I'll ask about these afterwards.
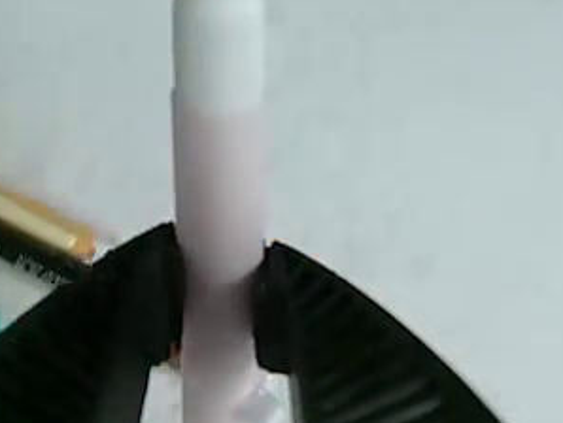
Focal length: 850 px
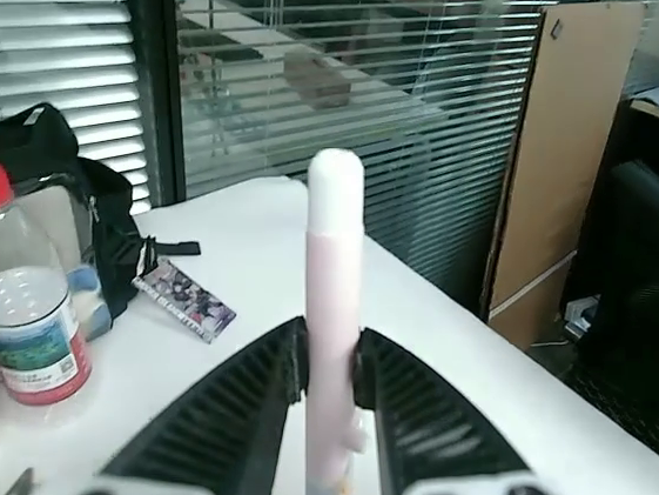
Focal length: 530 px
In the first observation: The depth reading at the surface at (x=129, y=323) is 0.115 m.
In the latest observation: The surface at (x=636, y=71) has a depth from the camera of 1.217 m.
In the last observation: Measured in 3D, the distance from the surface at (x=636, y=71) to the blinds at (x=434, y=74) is 0.642 m.
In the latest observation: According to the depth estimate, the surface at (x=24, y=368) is 0.392 m from the camera.
